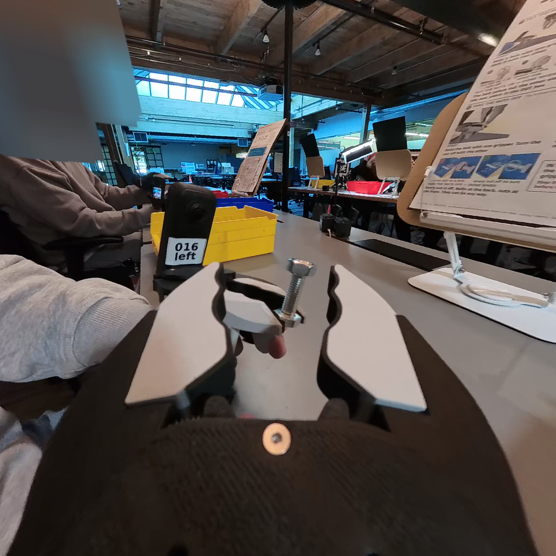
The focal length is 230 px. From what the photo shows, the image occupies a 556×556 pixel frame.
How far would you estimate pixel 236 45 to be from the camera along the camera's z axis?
4821mm

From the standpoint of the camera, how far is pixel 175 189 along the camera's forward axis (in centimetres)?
21.1

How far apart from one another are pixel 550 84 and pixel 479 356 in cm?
37.7

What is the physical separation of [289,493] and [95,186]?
1.250 metres

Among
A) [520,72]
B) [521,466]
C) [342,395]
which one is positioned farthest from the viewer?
[520,72]

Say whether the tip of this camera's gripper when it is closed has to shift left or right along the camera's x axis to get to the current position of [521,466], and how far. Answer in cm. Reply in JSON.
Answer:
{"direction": "right", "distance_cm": 18.9}

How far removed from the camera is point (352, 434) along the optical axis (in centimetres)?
5.2

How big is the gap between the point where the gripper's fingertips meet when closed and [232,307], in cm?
4.0

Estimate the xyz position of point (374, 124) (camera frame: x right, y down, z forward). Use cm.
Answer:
(76.2, -121.6, 184.7)

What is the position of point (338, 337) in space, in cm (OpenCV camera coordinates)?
(2.1, 2.1, 8.1)

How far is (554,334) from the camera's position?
32.0cm

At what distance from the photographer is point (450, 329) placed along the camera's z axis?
1.111ft

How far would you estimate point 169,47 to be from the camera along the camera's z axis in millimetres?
4388

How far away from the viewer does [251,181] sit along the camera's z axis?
1325mm

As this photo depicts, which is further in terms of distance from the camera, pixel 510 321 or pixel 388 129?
pixel 388 129

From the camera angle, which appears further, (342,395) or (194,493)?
(342,395)

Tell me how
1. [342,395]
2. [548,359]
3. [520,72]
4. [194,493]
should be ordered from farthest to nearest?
[520,72] → [548,359] → [342,395] → [194,493]

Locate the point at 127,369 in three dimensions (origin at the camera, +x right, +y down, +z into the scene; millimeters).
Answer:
(-44, 27, 68)

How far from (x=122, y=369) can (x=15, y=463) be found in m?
0.261

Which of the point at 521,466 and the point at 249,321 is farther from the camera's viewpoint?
the point at 521,466

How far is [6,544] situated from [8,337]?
0.169 metres

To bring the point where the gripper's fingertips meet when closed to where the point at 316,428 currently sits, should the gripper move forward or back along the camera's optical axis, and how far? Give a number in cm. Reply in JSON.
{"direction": "back", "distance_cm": 9.3}

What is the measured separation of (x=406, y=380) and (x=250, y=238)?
1.782 ft

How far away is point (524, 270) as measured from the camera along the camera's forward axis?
6.255ft

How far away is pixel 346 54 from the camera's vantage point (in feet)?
16.363

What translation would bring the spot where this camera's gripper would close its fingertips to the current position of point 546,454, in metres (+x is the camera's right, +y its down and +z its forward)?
(0.217, 0.150, 0.043)
